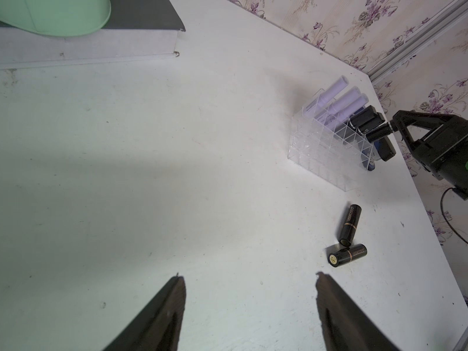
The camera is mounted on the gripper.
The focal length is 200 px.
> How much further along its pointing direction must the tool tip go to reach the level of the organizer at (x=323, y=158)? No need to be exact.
Around 0.29 meters forward.
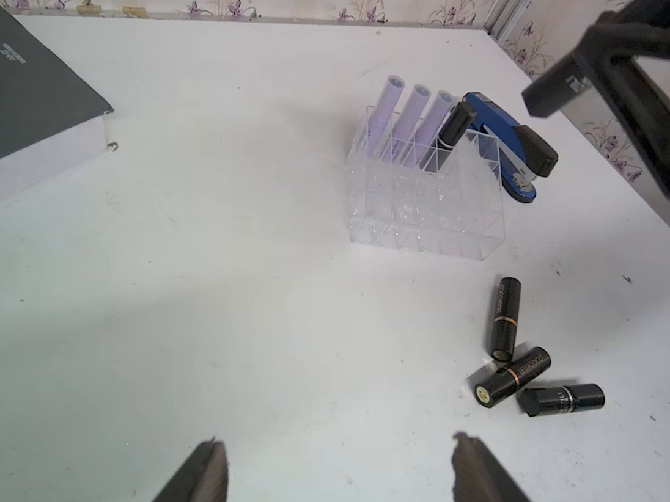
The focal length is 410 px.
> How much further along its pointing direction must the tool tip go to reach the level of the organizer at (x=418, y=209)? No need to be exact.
Around 0.33 meters forward.
